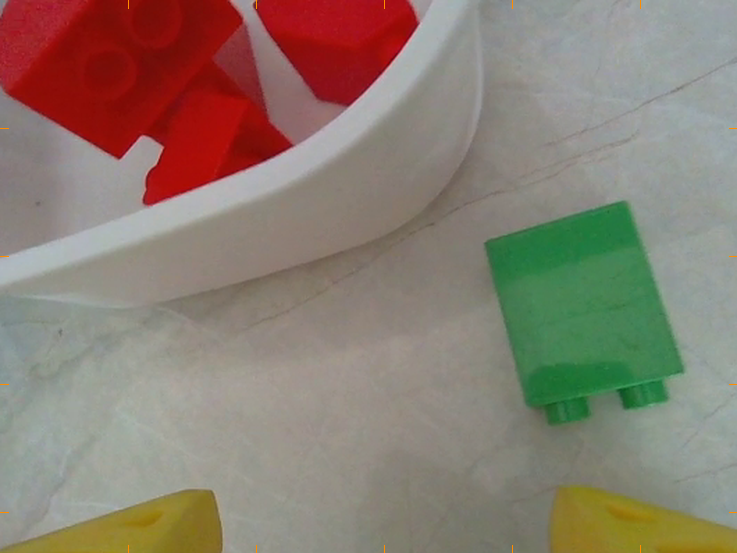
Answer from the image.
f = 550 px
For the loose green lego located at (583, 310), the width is 3.2cm.
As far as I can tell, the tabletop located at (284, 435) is 14.7cm from the camera.
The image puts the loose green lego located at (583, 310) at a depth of 11.5cm.
